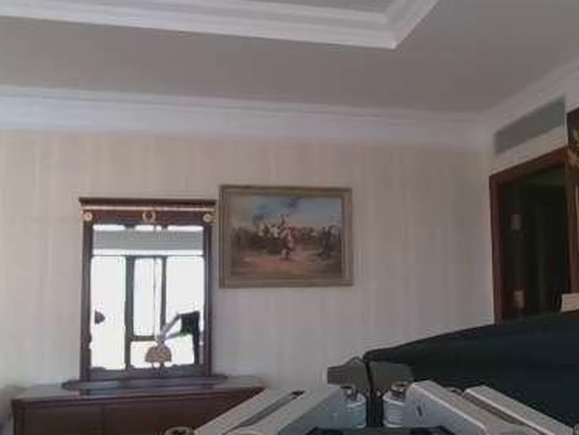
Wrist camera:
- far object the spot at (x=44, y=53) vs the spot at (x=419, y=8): the spot at (x=44, y=53)
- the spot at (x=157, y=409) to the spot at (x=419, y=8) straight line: 7.3 ft
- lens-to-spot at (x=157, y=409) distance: 9.9 ft
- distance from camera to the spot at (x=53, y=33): 9.2 ft
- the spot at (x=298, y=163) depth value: 12.5 ft
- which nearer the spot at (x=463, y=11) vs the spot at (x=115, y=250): the spot at (x=463, y=11)
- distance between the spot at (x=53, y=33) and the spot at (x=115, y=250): 4.0 ft
